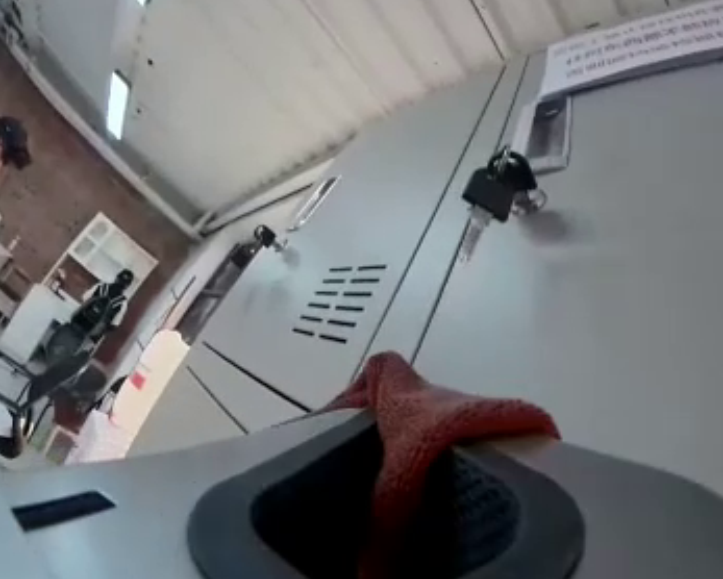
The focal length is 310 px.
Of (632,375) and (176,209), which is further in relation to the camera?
(176,209)

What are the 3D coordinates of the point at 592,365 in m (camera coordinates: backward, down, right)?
(-0.089, 0.027, 0.076)

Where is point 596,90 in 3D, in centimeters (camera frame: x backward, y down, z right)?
(-16.4, -14.3, 17.0)

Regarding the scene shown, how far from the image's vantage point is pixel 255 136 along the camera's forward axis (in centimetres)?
240.7

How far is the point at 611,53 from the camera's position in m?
0.17

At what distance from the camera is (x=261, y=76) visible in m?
1.82

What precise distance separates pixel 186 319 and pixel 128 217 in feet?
5.50

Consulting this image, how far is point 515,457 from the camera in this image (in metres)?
0.07

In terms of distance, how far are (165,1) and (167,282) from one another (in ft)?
11.07

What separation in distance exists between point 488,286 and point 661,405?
0.09 m

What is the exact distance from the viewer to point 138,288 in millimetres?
3802

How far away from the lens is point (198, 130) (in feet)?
8.77

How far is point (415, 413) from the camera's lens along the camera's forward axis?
0.298 ft

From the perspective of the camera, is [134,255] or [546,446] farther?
[134,255]

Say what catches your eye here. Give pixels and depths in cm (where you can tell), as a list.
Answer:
- cloth (407, 438): 8.7 cm
- padlock (494, 178): 12.5 cm
- paper notice (667, 38)

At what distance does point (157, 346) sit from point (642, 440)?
158.5 centimetres

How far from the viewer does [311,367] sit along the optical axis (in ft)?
0.63

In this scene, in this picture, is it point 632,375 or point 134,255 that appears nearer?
point 632,375
